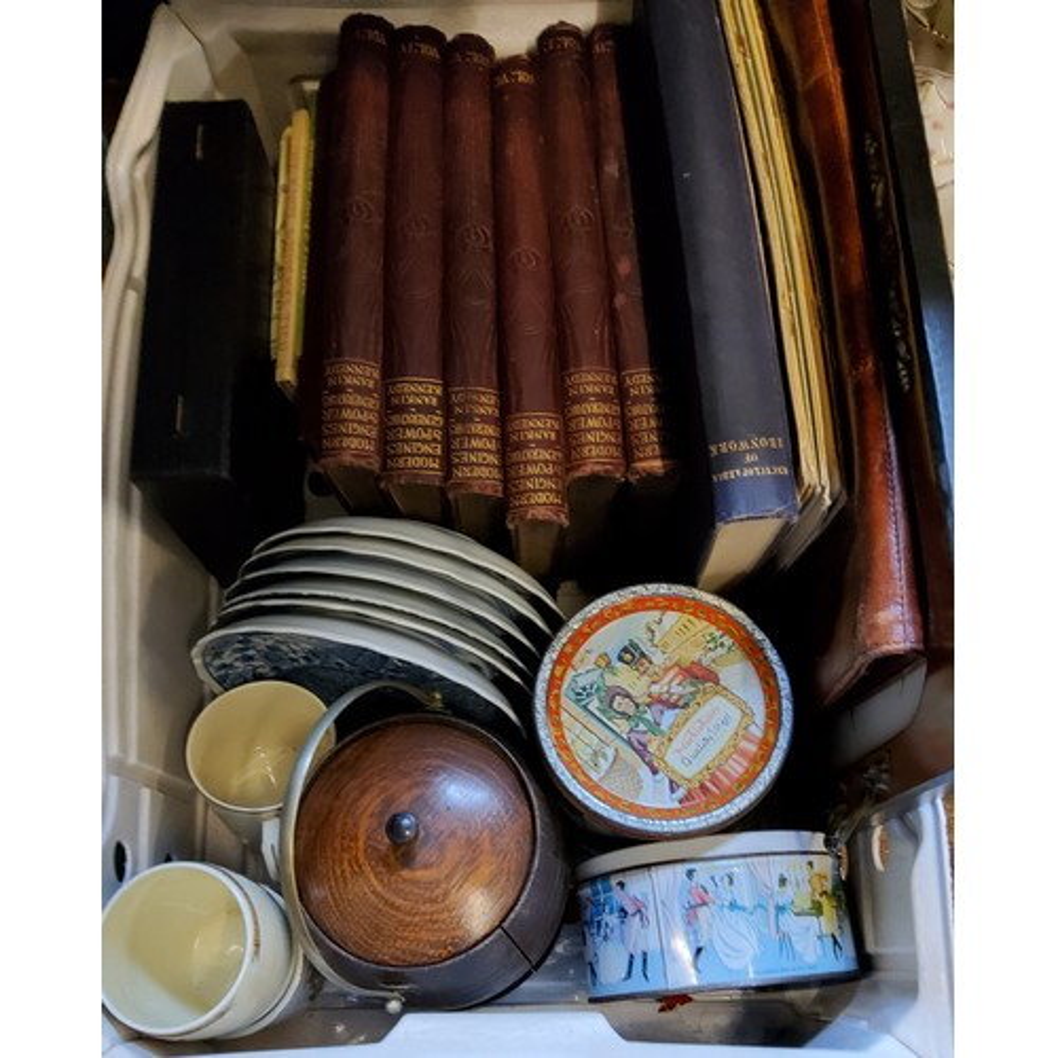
Side to side, the width of the turned wooden bowl located at (428, 862) is about fourteen centimetres.
Side to side, the width of the tin lid with illustration located at (663, 712) is about fourteen centimetres.
Side to side, the width of the white teacup located at (197, 953) is about nine centimetres.
The camera is separated from the red leather-bound book located at (580, 295) by eighty-three centimetres.
